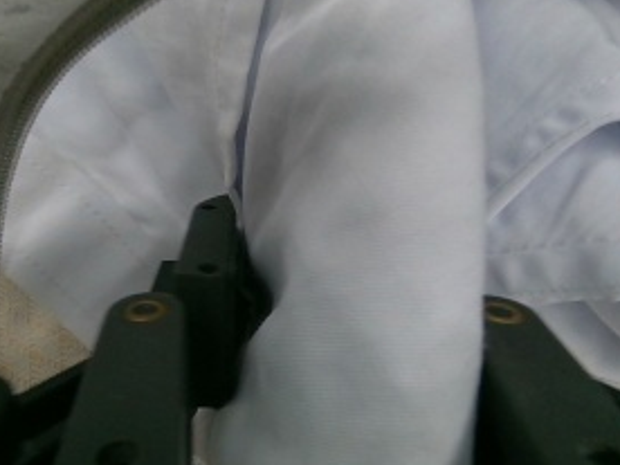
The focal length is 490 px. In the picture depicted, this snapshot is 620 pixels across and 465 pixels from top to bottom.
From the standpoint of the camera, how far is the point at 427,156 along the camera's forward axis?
0.219ft

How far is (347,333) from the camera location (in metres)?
0.065

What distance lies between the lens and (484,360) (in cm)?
6.5

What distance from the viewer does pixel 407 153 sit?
6.7cm

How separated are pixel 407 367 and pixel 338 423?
12mm

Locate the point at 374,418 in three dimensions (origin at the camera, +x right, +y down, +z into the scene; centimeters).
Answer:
(0.8, 2.4, 6.2)

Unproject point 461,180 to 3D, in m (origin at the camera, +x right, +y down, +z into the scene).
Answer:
(0.020, -0.007, 0.068)

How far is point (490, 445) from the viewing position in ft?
0.200

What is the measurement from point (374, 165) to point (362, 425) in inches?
1.35

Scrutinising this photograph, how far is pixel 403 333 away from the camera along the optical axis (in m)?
0.063

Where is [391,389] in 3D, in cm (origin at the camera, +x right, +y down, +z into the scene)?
(1.0, 2.0, 6.2)

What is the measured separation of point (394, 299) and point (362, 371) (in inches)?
0.40

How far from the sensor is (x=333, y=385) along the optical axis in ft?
0.212

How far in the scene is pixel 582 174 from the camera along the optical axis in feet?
0.409

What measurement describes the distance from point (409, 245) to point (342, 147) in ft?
0.057

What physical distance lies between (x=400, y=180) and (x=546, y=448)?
0.113ft

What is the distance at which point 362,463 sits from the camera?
0.062 m
